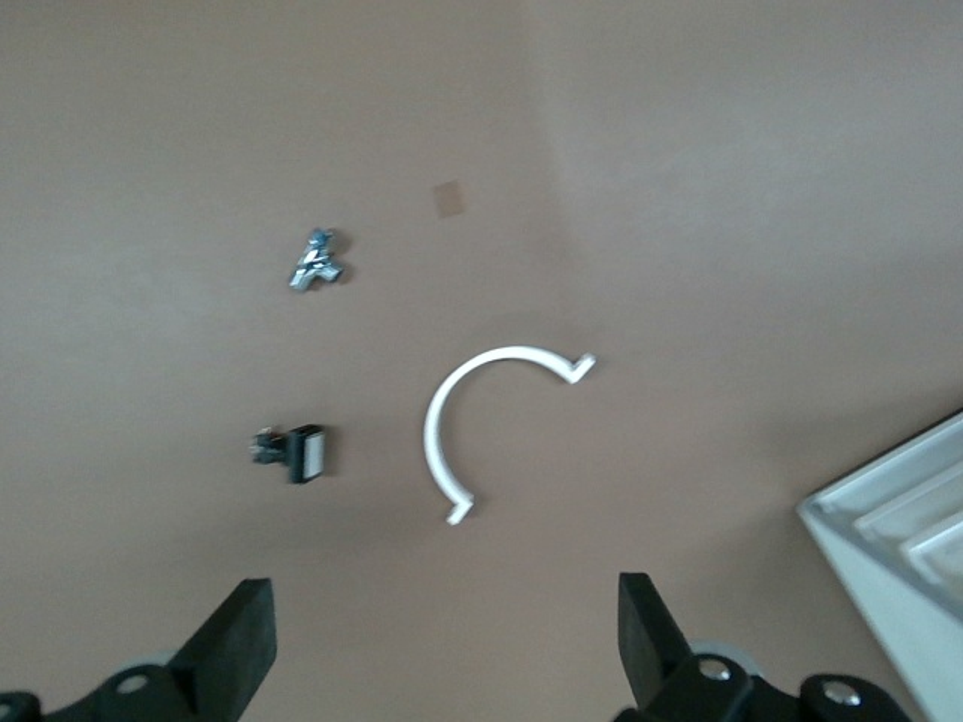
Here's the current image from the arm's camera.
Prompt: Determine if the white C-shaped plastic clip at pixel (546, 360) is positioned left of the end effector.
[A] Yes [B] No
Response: B

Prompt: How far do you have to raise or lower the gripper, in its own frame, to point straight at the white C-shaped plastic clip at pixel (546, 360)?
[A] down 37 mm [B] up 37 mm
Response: B

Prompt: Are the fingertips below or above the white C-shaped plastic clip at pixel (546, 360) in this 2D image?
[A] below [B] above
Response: A

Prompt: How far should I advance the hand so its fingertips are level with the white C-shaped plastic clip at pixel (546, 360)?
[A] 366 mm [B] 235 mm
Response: A

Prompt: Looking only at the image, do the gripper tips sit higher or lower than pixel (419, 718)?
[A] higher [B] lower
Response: A

